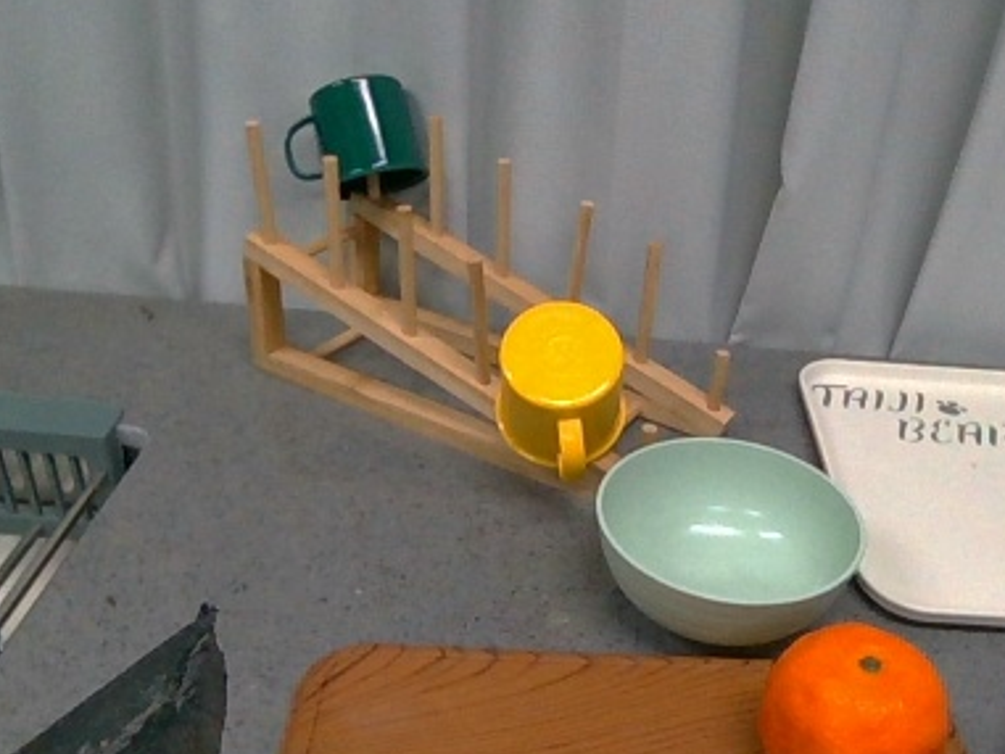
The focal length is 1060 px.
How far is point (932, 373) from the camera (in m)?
0.782
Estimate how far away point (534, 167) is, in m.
0.749
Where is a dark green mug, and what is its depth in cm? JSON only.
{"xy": [362, 117], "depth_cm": 70.2}
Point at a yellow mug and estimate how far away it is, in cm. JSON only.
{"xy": [563, 349], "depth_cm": 56.9}
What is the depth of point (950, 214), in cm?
73.6
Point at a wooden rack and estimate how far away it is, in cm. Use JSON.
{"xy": [338, 267], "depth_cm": 69.2}
